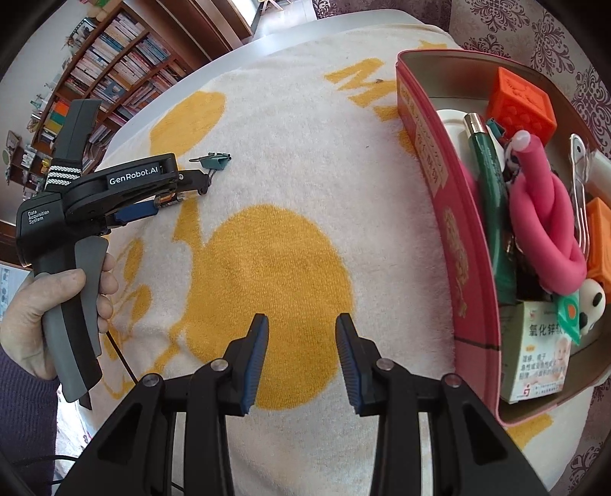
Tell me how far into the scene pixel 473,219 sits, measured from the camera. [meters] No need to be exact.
I'd estimate 0.08 meters.

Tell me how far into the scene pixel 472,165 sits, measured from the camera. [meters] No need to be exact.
I'd estimate 0.11 meters.

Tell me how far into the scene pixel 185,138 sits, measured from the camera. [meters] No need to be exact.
I'd estimate 0.25 meters.

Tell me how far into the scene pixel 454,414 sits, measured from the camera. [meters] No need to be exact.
I'd estimate 0.05 meters.

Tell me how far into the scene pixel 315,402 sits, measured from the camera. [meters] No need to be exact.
I'd estimate 0.13 meters.

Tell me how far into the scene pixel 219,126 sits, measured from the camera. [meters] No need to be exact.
I'd estimate 0.24 meters.

